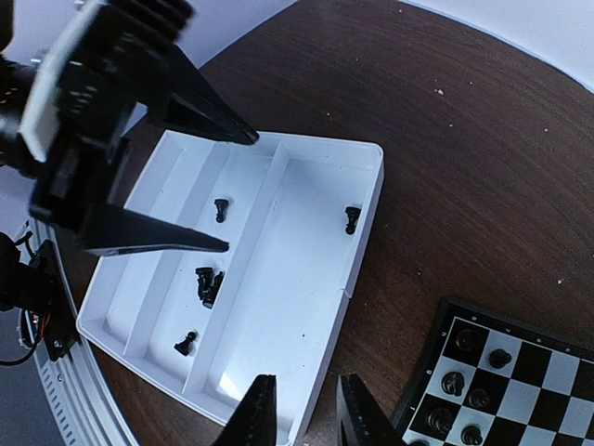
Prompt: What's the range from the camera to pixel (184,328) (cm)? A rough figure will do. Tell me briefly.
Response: I'd estimate 29 centimeters.

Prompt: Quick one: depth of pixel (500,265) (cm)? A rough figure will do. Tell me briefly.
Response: 24 centimeters.

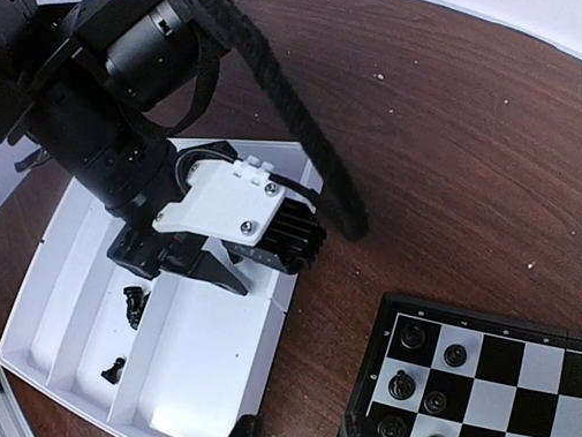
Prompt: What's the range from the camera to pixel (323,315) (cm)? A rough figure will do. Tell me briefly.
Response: I'd estimate 29 centimeters.

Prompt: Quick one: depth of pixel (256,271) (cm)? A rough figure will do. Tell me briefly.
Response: 32 centimeters.

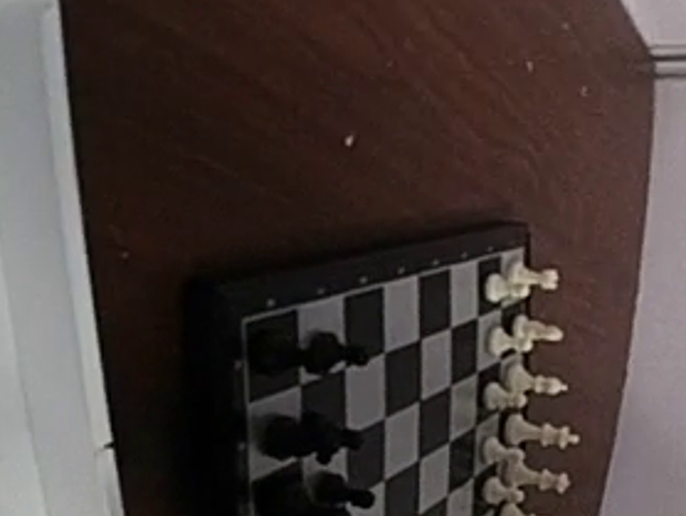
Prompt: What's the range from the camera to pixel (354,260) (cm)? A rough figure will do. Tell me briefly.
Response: I'd estimate 36 centimeters.

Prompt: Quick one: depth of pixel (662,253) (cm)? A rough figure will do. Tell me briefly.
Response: 85 centimeters.

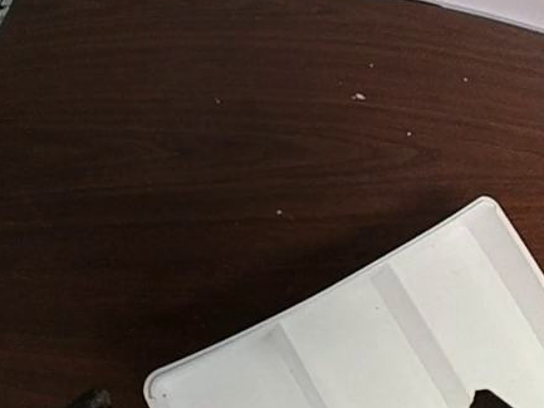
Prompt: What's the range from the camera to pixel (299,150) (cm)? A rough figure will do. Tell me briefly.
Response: I'd estimate 33 centimeters.

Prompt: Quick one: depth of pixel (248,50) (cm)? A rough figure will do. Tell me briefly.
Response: 37 centimeters.

